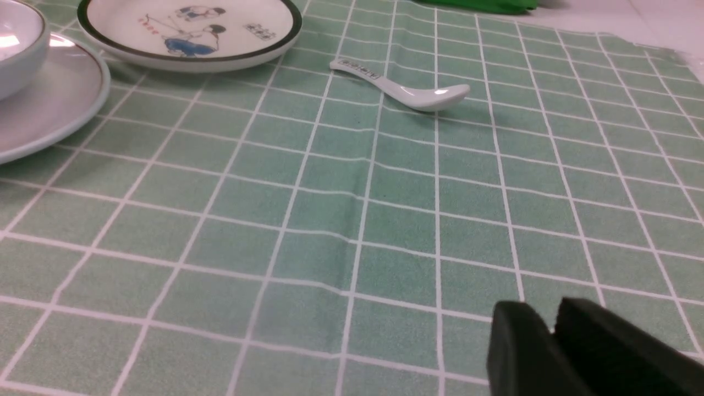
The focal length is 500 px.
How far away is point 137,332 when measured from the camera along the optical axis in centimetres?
24.4

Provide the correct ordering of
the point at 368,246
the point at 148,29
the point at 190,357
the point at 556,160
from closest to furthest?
the point at 190,357 < the point at 368,246 < the point at 556,160 < the point at 148,29

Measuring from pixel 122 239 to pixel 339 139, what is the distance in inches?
6.68

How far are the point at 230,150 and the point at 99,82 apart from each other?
10.7 cm

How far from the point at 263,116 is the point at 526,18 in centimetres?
39.2

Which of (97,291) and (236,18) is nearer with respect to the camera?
(97,291)

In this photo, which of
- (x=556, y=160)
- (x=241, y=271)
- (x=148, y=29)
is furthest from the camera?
(x=148, y=29)

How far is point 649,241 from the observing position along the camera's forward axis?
349 millimetres

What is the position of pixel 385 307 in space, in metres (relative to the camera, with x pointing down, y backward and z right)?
(0.056, -0.276, 0.013)

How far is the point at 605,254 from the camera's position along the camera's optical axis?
33.3cm

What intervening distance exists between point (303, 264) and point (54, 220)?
0.474 feet

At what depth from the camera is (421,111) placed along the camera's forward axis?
42.8 cm

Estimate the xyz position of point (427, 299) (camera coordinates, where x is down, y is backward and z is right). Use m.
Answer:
(0.053, -0.285, 0.037)

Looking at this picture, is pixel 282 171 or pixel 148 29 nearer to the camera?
pixel 282 171

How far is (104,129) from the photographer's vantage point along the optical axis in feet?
1.154

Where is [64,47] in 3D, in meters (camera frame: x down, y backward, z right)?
(-0.124, -0.386, -0.229)

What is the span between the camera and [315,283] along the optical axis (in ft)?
0.921

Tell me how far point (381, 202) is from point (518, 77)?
0.248 meters

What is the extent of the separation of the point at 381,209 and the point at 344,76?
6.81 inches

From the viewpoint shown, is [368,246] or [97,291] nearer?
[97,291]

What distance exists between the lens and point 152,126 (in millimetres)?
362

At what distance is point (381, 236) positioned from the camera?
0.315 meters

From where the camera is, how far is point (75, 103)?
0.347 m
